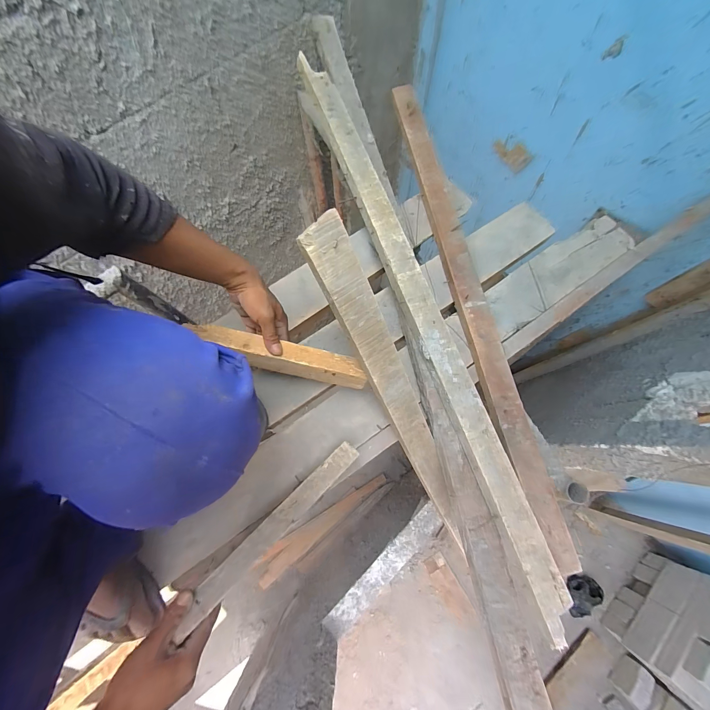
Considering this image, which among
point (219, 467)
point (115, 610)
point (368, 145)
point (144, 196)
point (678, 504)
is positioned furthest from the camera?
point (678, 504)

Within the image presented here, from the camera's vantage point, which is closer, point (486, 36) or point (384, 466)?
point (486, 36)

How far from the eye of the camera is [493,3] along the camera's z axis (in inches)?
33.48

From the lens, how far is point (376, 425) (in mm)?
594

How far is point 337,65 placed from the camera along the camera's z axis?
75.7cm

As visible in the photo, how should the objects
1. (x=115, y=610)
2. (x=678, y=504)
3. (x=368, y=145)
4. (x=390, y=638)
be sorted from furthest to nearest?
(x=390, y=638)
(x=678, y=504)
(x=368, y=145)
(x=115, y=610)

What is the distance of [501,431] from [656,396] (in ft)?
1.500

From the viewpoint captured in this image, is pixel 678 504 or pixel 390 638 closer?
pixel 678 504

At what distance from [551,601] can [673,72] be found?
1112 millimetres

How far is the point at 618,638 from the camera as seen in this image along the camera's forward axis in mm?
1831

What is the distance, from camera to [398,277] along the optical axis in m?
0.585

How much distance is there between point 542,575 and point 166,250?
0.702 meters

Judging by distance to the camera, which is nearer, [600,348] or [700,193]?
[700,193]

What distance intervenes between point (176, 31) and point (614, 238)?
3.398 feet

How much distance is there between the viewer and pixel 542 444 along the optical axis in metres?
0.637

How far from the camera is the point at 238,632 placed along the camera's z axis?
202.3 centimetres

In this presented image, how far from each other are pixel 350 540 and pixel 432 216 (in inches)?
79.83

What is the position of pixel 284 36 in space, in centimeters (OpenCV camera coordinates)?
(-17.5, -79.2, 78.3)

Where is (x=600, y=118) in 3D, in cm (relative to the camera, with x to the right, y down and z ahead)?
(66.8, -64.2, 85.7)

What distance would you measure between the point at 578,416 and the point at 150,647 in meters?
1.037

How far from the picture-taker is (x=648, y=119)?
0.791m

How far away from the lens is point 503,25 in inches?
34.31

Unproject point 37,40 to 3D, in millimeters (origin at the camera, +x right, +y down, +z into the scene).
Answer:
(-542, -538, 539)
